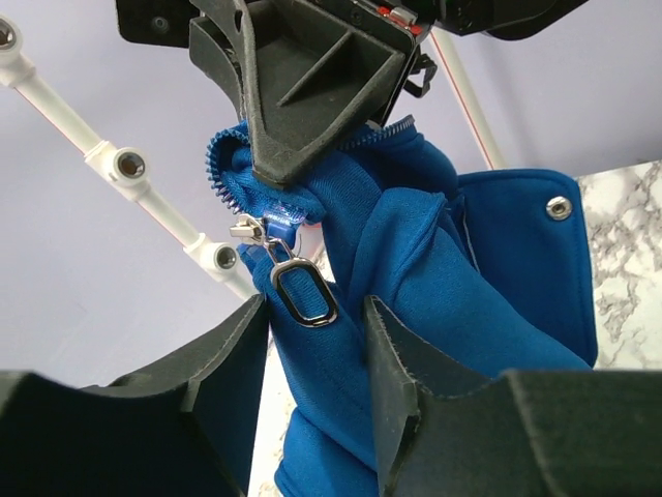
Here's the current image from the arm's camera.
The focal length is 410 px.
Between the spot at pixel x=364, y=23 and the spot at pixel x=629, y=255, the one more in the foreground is the spot at pixel x=364, y=23.
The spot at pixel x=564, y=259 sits 233 millimeters from the camera.
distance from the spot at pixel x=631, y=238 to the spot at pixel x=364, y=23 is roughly 563 millimeters
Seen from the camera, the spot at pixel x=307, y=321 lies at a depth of 133 millimeters.
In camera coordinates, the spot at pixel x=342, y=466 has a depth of 139 millimeters.
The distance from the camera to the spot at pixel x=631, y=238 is 553 millimeters.
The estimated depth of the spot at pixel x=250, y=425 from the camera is 111 millimeters.
